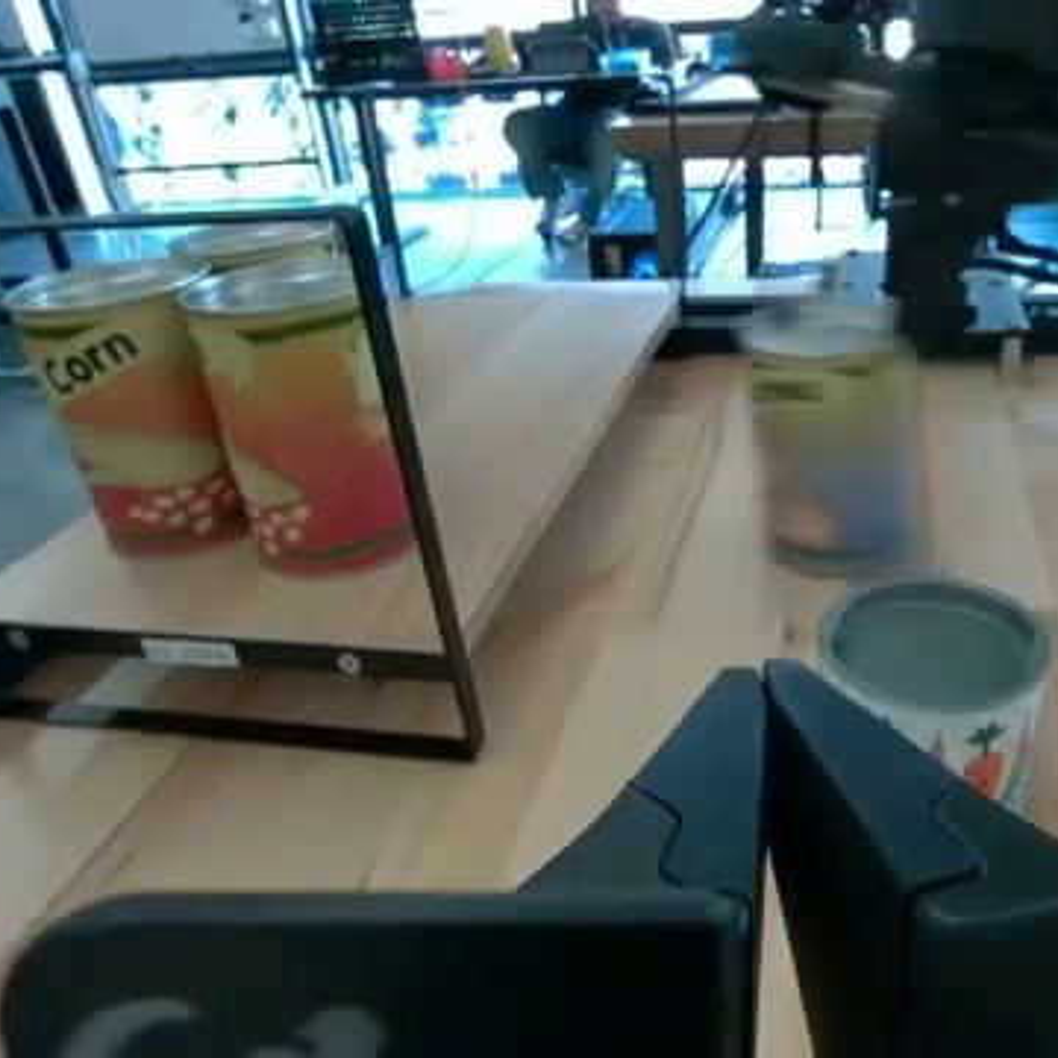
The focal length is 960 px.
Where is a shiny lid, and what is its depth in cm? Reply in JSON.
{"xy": [107, 283], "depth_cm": 33.3}
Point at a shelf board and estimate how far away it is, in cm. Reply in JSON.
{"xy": [524, 354], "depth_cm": 54.8}
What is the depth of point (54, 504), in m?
2.316
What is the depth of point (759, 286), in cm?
72.6
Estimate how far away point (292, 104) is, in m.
3.561
